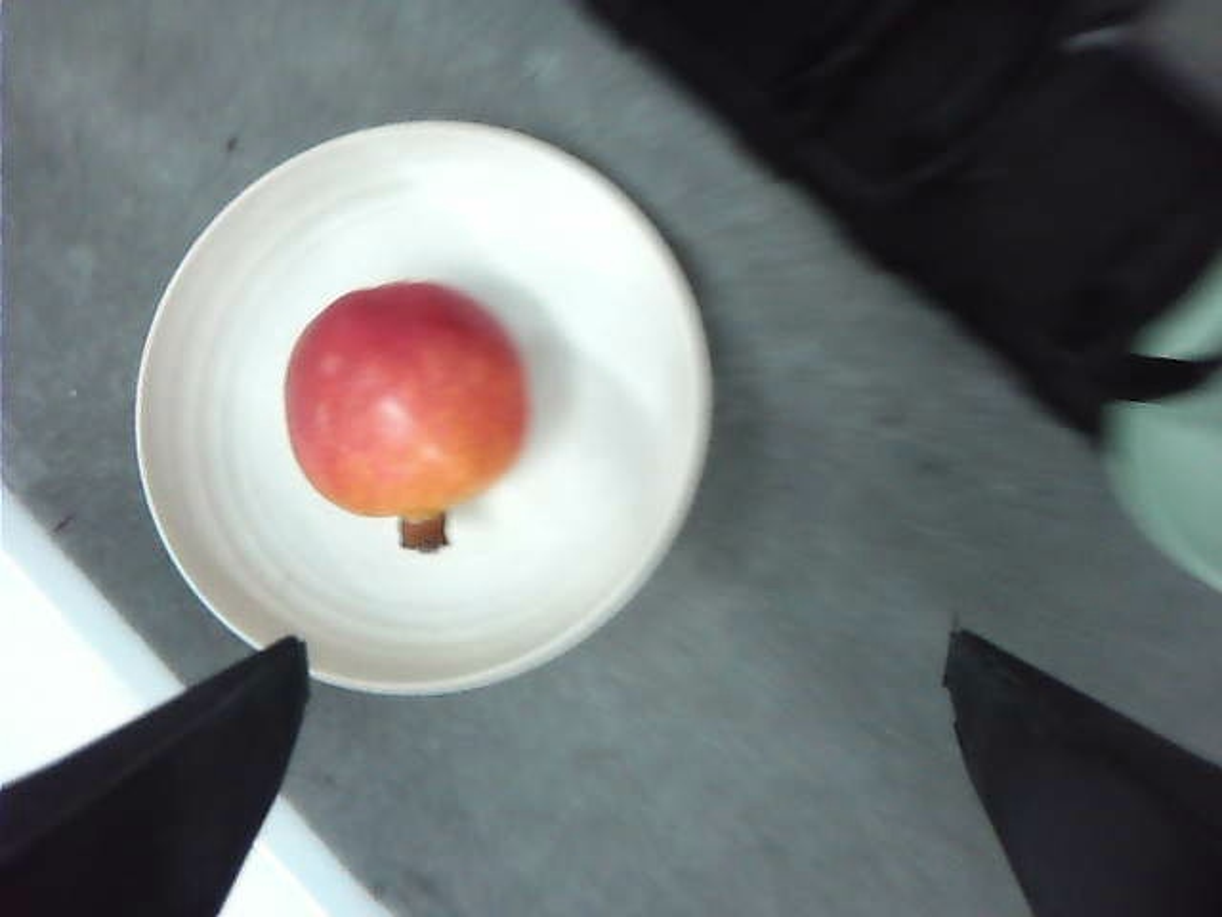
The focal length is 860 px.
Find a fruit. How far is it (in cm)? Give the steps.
Pixel: (405, 383)
Edges: (326, 495), (481, 309)
Span in the image = sqrt((481 - 326)^2 + (495 - 309)^2) = 242 px
True span ≈ 7.7 cm
Distance = focal length * true span / span in the image = 860 * 7.7 / 242 = 27.4 cm
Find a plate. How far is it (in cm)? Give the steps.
Pixel: (478, 209)
Edges: (136, 407), (709, 407)
Span in the image = 709 - 136 = 573 px
True span ≈ 20.4 cm
Distance = focal length * true span / span in the image = 860 * 20.4 / 573 = 30.6 cm
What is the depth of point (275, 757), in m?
0.105
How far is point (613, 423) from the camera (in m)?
0.324
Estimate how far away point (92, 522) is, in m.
0.333
